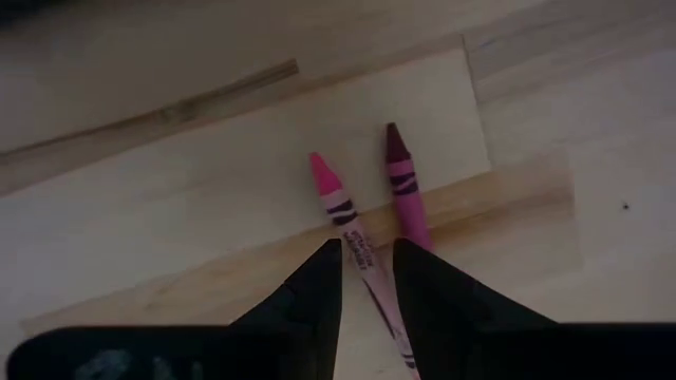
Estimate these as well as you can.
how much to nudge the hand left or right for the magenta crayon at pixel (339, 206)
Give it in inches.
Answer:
Left by 0.4 inches
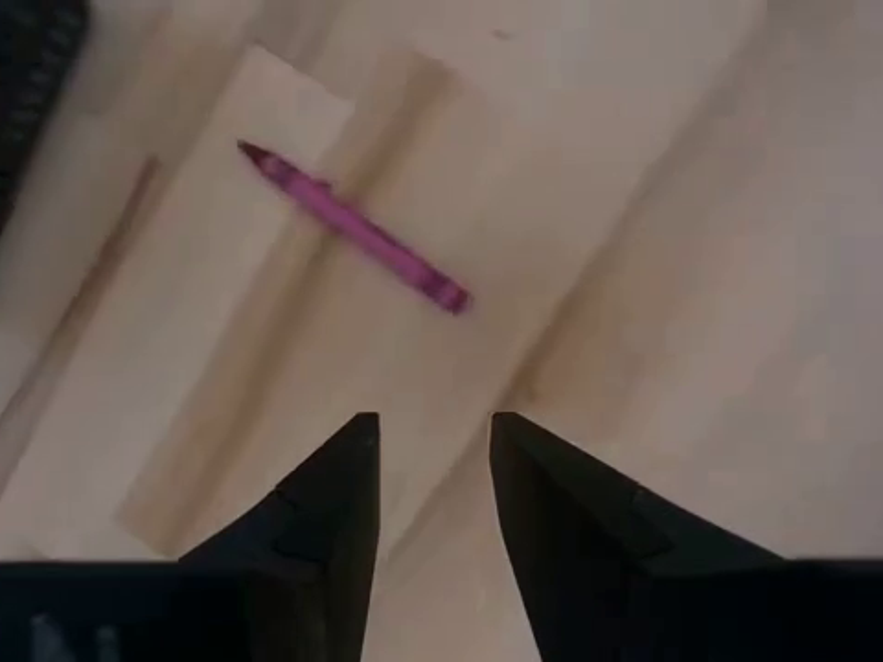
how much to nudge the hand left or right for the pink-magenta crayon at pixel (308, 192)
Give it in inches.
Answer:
Left by 1.5 inches
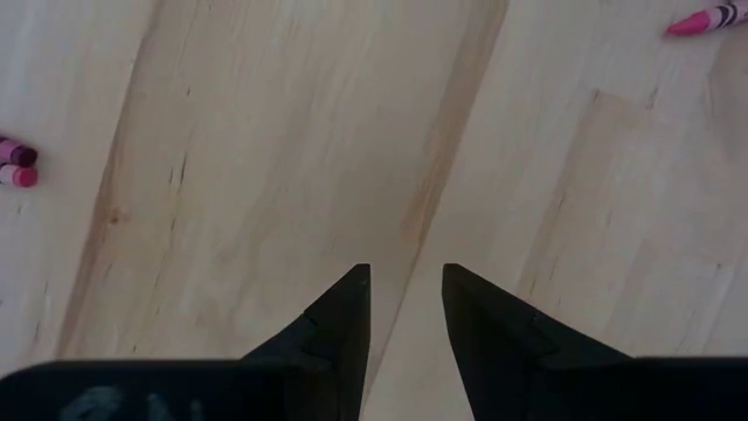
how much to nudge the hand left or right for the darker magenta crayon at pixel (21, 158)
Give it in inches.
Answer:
Left by 6.1 inches
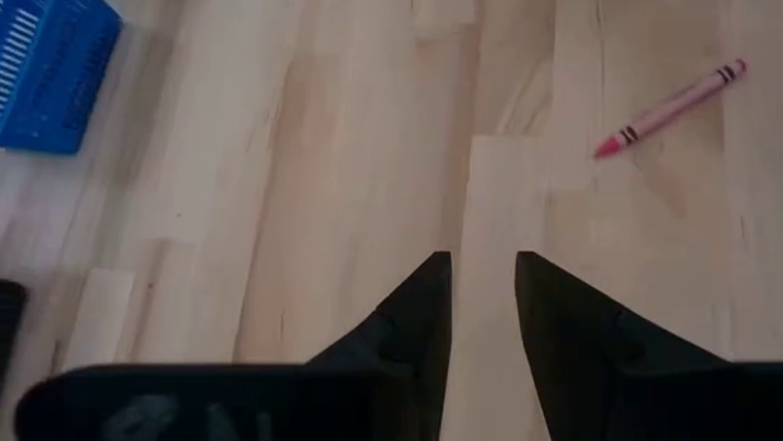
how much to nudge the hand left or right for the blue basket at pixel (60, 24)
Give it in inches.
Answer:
Left by 11.6 inches
